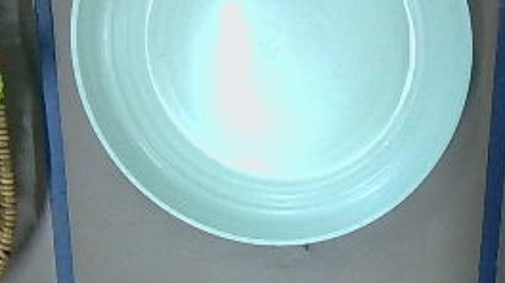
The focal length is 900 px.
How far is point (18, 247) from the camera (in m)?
0.504
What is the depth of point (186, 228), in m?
0.495
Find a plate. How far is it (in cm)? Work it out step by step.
Position in the image: (270, 27)
Opposite edges: (71, 41), (471, 41)
Apparent size = 471 - 71 = 400 px
True size ≈ 19.6 cm
Distance = focal length · true size / apparent size = 900 · 19.6 / 400 = 44.1 cm
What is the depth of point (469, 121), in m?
0.469
